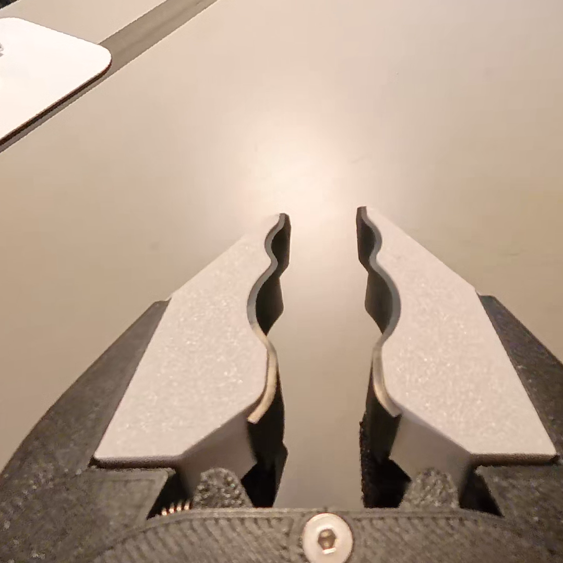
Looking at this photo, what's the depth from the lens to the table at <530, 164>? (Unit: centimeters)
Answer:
23.5 cm.
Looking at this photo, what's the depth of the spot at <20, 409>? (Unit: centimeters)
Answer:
20.3 cm.
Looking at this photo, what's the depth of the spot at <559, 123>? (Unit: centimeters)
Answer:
25.0 cm.
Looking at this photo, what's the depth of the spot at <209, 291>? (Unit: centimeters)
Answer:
10.0 cm.
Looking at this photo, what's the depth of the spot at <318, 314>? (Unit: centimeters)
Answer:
20.5 cm.
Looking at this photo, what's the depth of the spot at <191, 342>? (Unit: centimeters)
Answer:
8.7 cm.
